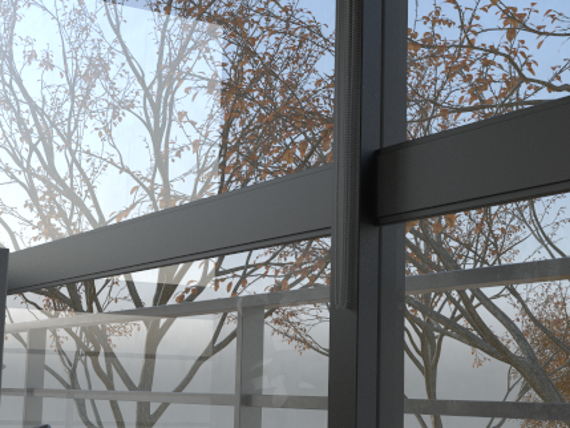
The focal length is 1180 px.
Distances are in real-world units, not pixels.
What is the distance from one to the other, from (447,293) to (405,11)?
7.88 meters

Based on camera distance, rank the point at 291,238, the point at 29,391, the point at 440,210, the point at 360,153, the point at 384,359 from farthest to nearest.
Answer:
the point at 29,391 → the point at 384,359 → the point at 291,238 → the point at 360,153 → the point at 440,210

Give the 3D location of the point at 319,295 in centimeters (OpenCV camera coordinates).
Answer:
(15, 35, 497)

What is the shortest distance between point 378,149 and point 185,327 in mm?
2255

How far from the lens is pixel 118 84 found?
13.3 feet

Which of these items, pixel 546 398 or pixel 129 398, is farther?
pixel 546 398

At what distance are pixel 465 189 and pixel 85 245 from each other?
1.12 metres

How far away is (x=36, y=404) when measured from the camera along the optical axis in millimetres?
6209

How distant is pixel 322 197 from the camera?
1.53 m

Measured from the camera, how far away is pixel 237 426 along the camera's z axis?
502 centimetres

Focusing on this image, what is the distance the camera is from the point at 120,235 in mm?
2094

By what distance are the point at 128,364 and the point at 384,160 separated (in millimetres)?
2487

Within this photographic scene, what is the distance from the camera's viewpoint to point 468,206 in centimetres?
127

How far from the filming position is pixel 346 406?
140 cm

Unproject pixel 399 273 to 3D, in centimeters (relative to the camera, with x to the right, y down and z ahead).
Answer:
(44, 23, 451)

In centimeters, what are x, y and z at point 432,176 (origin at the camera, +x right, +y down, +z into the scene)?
(17, -4, 133)

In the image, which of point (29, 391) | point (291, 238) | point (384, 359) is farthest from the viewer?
point (29, 391)

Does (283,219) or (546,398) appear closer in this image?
(283,219)

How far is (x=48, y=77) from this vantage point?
4514mm

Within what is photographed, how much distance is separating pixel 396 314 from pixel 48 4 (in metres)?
1.82

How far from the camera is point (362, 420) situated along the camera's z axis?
138 cm

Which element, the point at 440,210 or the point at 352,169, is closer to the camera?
the point at 440,210

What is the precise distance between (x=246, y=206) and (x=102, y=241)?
21.4 inches
